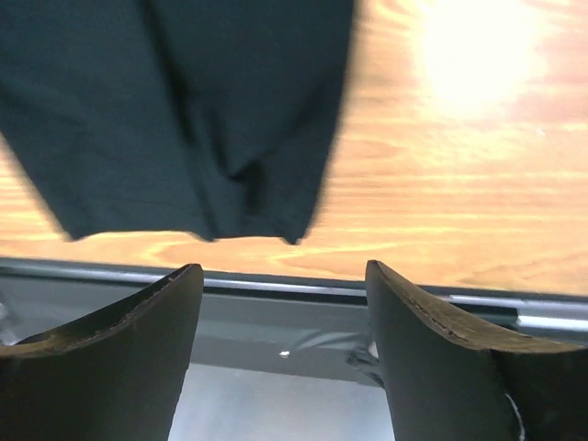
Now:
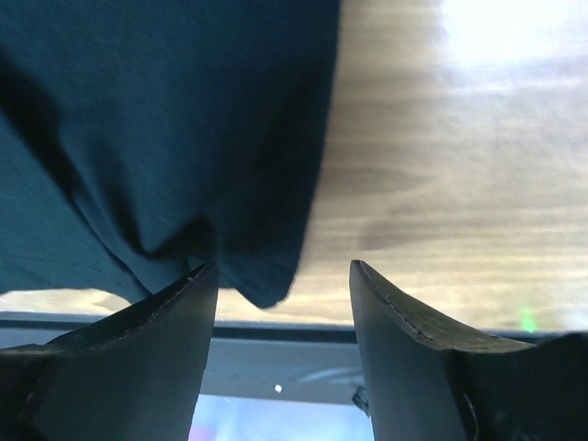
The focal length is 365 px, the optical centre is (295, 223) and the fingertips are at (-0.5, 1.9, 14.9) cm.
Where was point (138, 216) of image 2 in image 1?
[228, 153]
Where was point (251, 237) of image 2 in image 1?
[283, 185]
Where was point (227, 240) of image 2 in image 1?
[270, 187]
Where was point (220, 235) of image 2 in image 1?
[266, 183]
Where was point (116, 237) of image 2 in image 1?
[211, 167]
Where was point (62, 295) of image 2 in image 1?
[137, 242]
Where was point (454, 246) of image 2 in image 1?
[419, 204]
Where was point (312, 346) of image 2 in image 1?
[318, 304]
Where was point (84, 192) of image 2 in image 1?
[196, 140]
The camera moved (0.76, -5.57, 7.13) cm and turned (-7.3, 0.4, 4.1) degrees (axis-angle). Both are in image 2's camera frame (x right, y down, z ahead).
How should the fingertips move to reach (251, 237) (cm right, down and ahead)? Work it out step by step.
Same point in image 1: (283, 185)
Lens distortion: small
Without the rotation = (283, 185) rotated by (7.3, -0.4, -4.1) degrees = (276, 138)
Disparity in y = 138 - 237 = -99 px
Pixels from centre = 138 - 223 = -85 px
Depth = (focal length * move down - pixels from centre * move ahead) / disparity = (365 * (-5.57) - (-85) * 7.13) / (-99) = (-2033.05 - (-606.05)) / (-99) = -1427 / (-99) = 14.4 cm
Right of the camera = (x - centre x) * depth / focal length = (251 - 295) * 14.4 / 365 = -1.7 cm
Down from the camera = (y - centre y) * depth / focal length = (237 - 223) * 14.4 / 365 = 0.6 cm
Offset = (right, down, depth) - fingertips = (-1.7, 0.6, 14.4) - (-0.5, 1.9, 14.9) = (-1.2, -1.3, -0.5) cm
If I closed now, would that point be between the fingertips? maybe
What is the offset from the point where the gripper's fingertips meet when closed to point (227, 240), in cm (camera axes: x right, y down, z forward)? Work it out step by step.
Same point in image 1: (270, 187)
Lens distortion: small
Without the rotation = (270, 187) rotated by (7.3, -0.4, -4.1) degrees = (263, 141)
Disparity in y = 141 - 240 = -99 px
Pixels from centre = 141 - 223 = -82 px
Depth = (focal length * move down - pixels from centre * move ahead) / disparity = (365 * (-5.57) - (-82) * 7.13) / (-99) = (-2033.05 - (-584.66)) / (-99) = -1448.39 / (-99) = 14.6 cm
Right of the camera = (x - centre x) * depth / focal length = (227 - 295) * 14.6 / 365 = -2.7 cm
Down from the camera = (y - centre y) * depth / focal length = (240 - 223) * 14.6 / 365 = 0.7 cm
Offset = (right, down, depth) - fingertips = (-2.7, 0.7, 14.6) - (-0.5, 1.9, 14.9) = (-2.2, -1.2, -0.3) cm
If I closed now, would that point be between the fingertips? maybe
